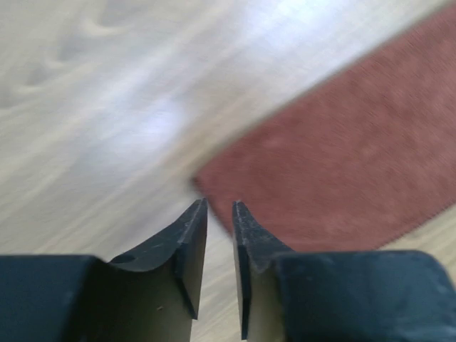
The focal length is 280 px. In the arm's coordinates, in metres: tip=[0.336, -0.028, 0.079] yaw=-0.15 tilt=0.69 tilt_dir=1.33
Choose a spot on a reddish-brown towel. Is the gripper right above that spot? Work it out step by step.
Reddish-brown towel: at (352, 167)
Spot straight below the gripper: (215, 179)
Offset right in the image ≈ 0.108 m
Offset up in the image ≈ 0.007 m
Image right, in the arm's axes = (cos(yaw), sin(yaw)) = (cos(-0.15), sin(-0.15)) = (0.989, -0.149)
Image up, in the arm's axes = (-sin(yaw), cos(yaw)) = (0.149, 0.989)
Move = offset right * image right + offset up * image up = 0.108 * (0.989, -0.149) + 0.007 * (0.149, 0.989) = (0.108, -0.009) m
Goal = tip + move = (0.336, -0.028) + (0.108, -0.009) = (0.444, -0.037) m
Length of the move = sqrt(0.108^2 + (-0.009)^2) = 0.108 m
Lined up (within 0.02 m)? 0.108 >= 0.02, so no
